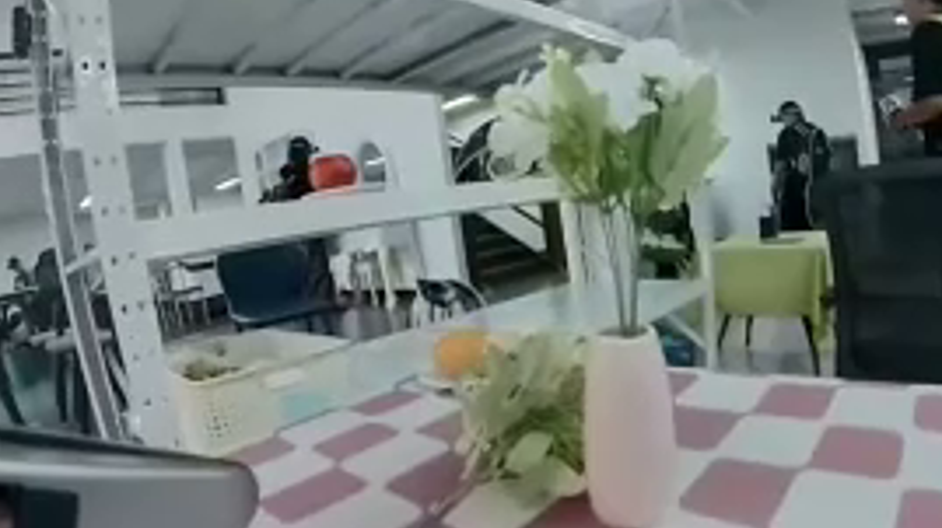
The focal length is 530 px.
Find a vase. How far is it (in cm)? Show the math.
Position in the image: (632, 431)
Opposite edges: (587, 433), (675, 429)
Apparent size = sqrt((675 - 587)^2 + (433 - 429)^2) = 88 px
True size: about 5.4 cm
Distance = focal length * true size / apparent size = 530 * 5.4 / 88 = 32.5 cm
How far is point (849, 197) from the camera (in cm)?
105.1
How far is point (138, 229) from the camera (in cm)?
59.3
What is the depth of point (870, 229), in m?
1.050
